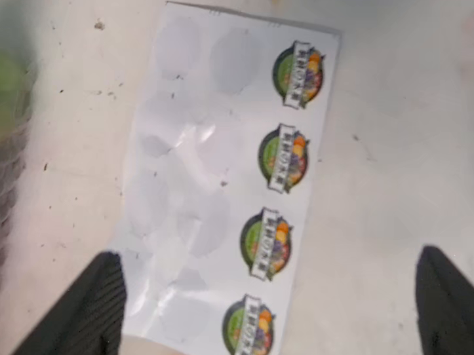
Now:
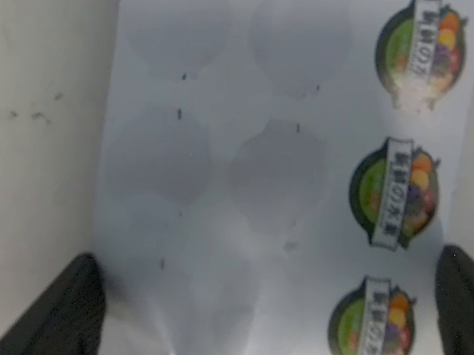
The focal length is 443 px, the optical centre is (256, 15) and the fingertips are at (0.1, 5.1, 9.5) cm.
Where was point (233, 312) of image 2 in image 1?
[189, 216]
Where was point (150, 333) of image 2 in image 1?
[143, 212]
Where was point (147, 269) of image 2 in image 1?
[147, 176]
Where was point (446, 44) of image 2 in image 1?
[312, 69]
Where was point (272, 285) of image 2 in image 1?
[212, 205]
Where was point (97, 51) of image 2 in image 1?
[140, 62]
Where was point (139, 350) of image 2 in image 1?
[137, 222]
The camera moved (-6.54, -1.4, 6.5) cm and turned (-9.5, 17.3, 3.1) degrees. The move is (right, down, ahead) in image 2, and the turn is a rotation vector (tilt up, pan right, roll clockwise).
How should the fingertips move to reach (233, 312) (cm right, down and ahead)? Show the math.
Same point in image 1: (189, 216)
Lens distortion: small
Corrected for the turn = (189, 216) rotated by (9.5, -17.3, -3.1) degrees = (60, 153)
Disparity in x = 60 − 233 = -173 px
Pixels from centre = 60 − 256 = -196 px
Depth = (focal length × move right − pixels from centre × move ahead) / disparity = (443 × (-6.54) − (-196) × 6.5) / (-173) = (-2897.22 − (-1274)) / (-173) = -1623.22 / (-173) = 9.4 cm
Right of the camera ≈ -0.5 cm
Down from the camera ≈ 5.9 cm
Offset = (right, down, depth) − fingertips = (-0.5, 5.9, 9.4) − (0.1, 5.1, 9.5) = (-0.6, 0.8, -0.1) cm
Between the fingers? yes
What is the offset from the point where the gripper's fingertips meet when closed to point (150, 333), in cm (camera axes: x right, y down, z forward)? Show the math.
Same point in image 1: (143, 212)
Lens distortion: small
Corrected for the turn = (143, 212) rotated by (9.5, -17.3, -3.1) degrees = (7, 158)
Disparity in y = 158 − 333 = -175 px
Pixels from centre = 158 − 15 = 143 px
Depth = (focal length × move down − pixels from centre × move ahead) / disparity = (443 × (-1.4) − 143 × 6.5) / (-175) = (-620.2 − 929.5) / (-175) = -1549.7 / (-175) = 8.9 cm
Right of the camera ≈ -2.1 cm
Down from the camera ≈ 5.9 cm
Offset = (right, down, depth) − fingertips = (-2.1, 5.9, 8.9) − (0.1, 5.1, 9.5) = (-2.2, 0.8, -0.6) cm
Between the fingers? maybe
